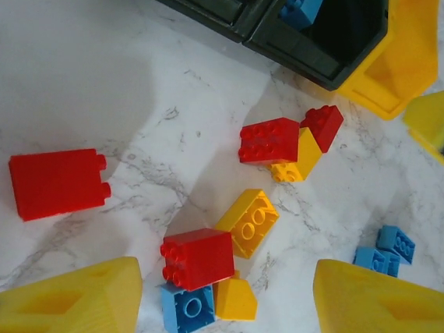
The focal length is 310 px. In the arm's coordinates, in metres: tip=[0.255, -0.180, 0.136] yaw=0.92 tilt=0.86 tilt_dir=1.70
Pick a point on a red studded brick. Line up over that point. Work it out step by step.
Red studded brick: at (199, 258)
Going straight down, the gripper lands at: (102, 231)
Error right in the picture ≈ 0.053 m
Error up in the picture ≈ -0.017 m
Picture right, in the arm's axes = (cos(yaw), sin(yaw)) = (cos(0.92), sin(0.92)) = (0.606, 0.796)
Picture up, in the arm's axes = (-sin(yaw), cos(yaw)) = (-0.796, 0.606)
Move = error right × picture right + error up × picture up = 0.053 × (0.606, 0.796) + (-0.017) × (-0.796, 0.606) = (0.046, 0.032) m
Target = tip + move = (0.255, -0.180) + (0.046, 0.032) = (0.301, -0.148) m
Length of the move = √(0.046² + 0.032²) = 0.056 m
Lined up already (within 0.02 m)? 0.056 ≥ 0.02, so no
